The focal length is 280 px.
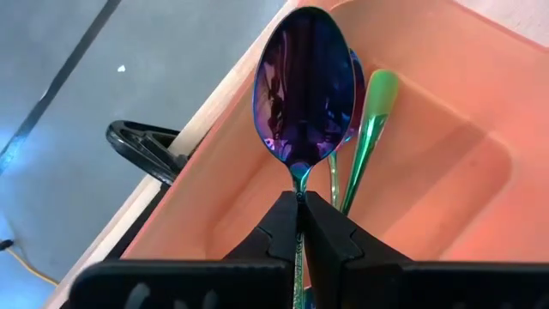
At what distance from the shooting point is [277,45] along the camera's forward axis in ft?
0.312

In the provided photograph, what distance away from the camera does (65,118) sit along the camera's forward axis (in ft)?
3.561

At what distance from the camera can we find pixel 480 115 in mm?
144

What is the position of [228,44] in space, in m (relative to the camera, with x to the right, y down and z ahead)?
(-0.152, -0.360, 0.881)

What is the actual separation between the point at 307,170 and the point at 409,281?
6.5cm

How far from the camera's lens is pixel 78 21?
108.4cm

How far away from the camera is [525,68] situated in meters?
0.140

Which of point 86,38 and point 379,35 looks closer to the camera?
point 379,35

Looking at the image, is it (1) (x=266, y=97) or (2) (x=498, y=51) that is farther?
(2) (x=498, y=51)

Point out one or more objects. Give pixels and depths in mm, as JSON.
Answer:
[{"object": "iridescent purple spoon", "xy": [306, 86], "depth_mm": 95}]

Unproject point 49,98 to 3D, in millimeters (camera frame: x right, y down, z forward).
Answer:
(-919, -239, 1112)

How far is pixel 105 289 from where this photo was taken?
0.112 ft

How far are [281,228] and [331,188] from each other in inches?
3.68

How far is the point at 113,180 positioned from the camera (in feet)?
3.302

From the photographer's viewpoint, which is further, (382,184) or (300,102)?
(382,184)

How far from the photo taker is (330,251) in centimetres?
6.6

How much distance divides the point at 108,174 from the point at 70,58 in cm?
50.2

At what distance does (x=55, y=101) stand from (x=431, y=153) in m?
1.382
